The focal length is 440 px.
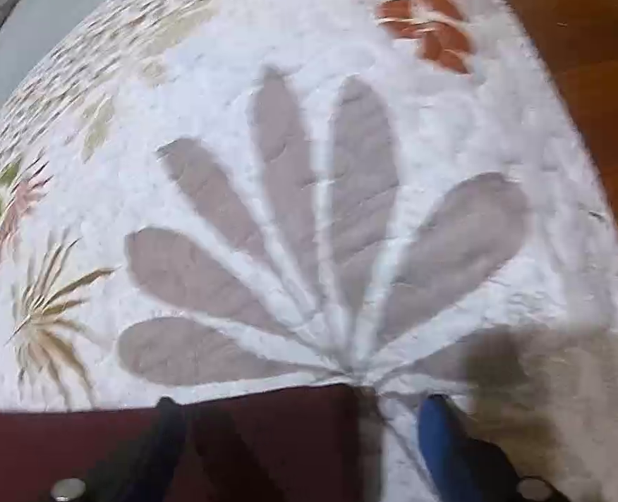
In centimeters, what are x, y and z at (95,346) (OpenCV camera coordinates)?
(-8.9, 3.8, 16.2)

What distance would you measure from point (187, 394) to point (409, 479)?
0.261ft

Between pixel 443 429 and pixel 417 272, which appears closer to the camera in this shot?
pixel 443 429

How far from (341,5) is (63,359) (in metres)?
0.202

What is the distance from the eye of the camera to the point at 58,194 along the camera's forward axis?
21.0 centimetres

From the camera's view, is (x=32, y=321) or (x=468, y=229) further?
(x=32, y=321)

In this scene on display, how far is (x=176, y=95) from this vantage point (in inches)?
7.64

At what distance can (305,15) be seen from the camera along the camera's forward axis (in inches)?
7.12

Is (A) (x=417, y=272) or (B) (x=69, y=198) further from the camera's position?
(B) (x=69, y=198)

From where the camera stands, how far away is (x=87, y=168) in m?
0.206

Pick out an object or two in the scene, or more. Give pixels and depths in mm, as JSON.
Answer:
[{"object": "quilt", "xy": [439, 295], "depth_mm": 117}]

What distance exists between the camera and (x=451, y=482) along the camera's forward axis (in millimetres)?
82

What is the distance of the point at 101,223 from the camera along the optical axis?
183mm

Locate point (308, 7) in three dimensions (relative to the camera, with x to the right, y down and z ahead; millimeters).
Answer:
(0, -117, 183)

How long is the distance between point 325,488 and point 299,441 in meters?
0.016

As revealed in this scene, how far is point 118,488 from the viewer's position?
0.072 metres

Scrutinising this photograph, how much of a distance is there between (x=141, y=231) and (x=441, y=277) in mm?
120

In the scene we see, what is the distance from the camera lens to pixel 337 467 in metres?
0.109
